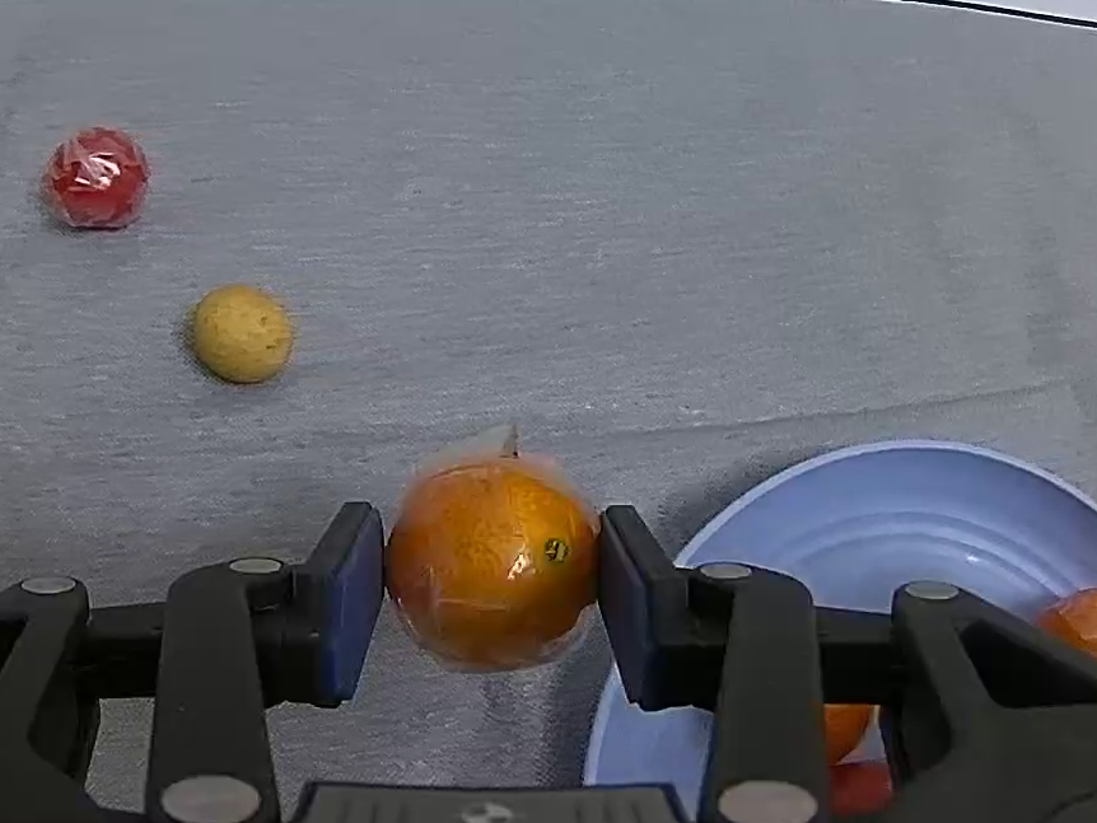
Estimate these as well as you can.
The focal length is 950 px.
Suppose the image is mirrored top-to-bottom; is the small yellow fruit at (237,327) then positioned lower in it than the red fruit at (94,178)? no
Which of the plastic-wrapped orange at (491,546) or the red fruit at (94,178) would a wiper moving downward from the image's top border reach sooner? the red fruit
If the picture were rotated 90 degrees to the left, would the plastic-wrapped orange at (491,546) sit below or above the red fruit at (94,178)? above
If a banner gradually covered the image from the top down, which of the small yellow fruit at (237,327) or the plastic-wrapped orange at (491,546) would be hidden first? the small yellow fruit
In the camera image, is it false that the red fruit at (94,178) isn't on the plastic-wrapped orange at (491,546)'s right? no
